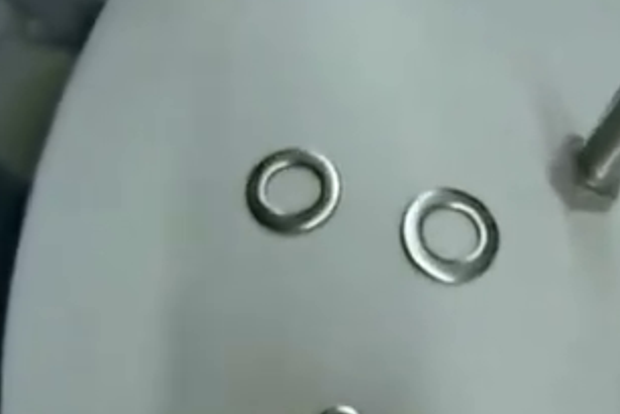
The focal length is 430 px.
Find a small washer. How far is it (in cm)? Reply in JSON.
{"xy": [287, 223], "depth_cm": 15.2}
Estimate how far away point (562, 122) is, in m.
0.169
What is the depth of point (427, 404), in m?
0.128
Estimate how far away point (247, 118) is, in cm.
17.2
